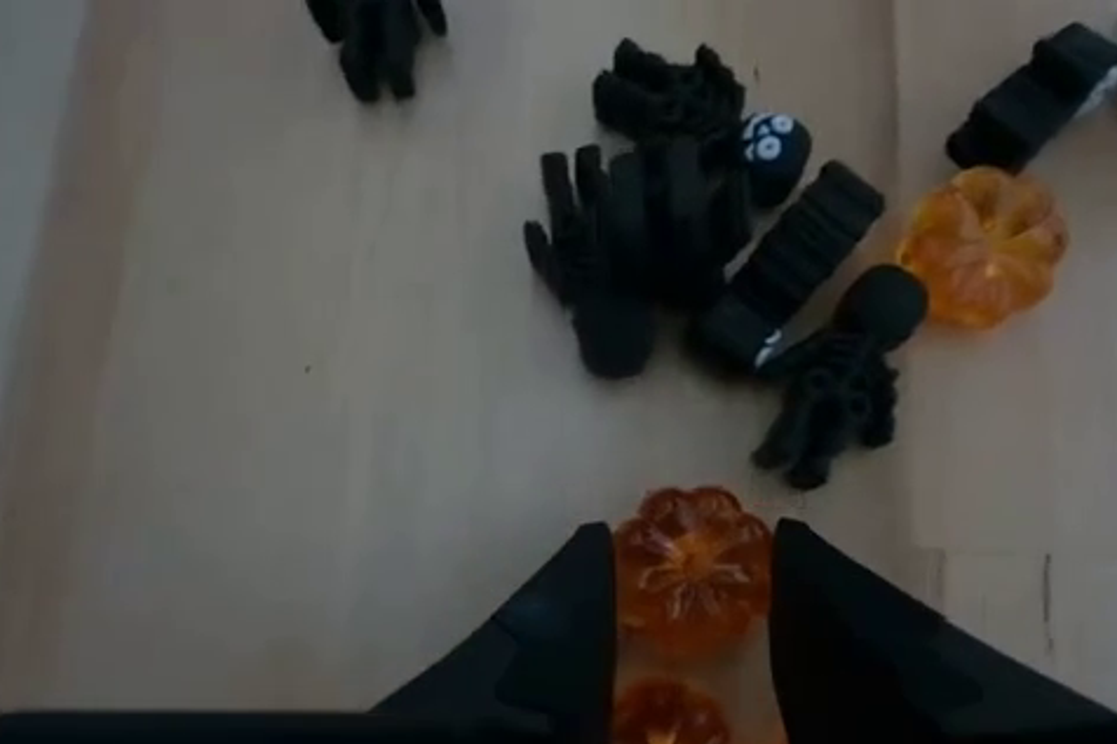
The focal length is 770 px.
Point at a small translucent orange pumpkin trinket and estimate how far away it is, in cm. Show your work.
Pixel: (982, 249)
Edge pixels: (924, 283), (1054, 204)
Span in the image = √((1054 - 924)² + (283 - 204)²) = 152 px
Physical span ≈ 2.2 cm
Depth = focal length · physical span / span in the image = 770 · 2.2 / 152 = 11.1 cm
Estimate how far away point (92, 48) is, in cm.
12.6
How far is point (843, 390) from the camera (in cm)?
10.9
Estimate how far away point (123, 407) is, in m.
0.115
